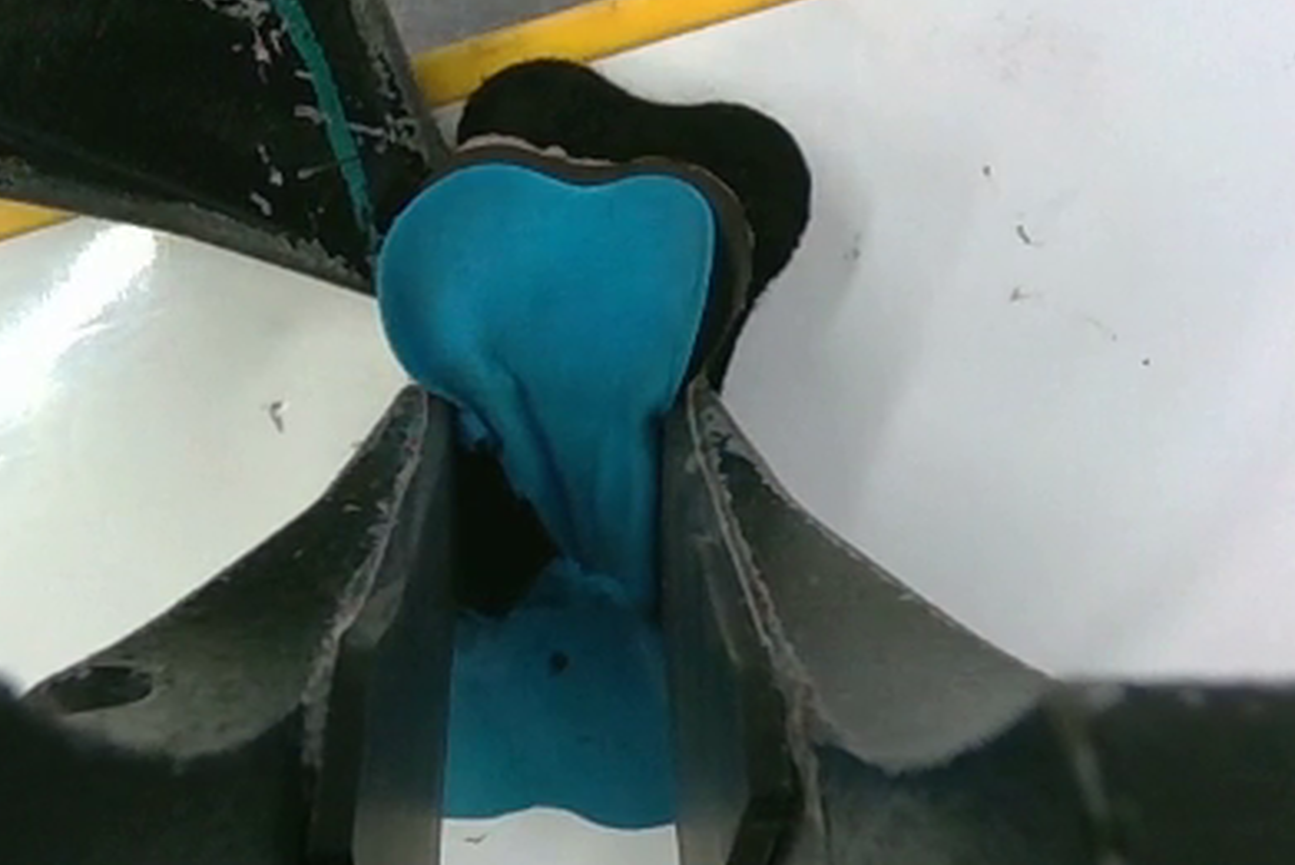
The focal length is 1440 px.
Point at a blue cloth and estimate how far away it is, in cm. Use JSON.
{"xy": [538, 270], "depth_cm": 13.5}
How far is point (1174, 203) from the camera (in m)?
0.16
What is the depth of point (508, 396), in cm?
13.5
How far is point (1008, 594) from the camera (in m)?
0.17
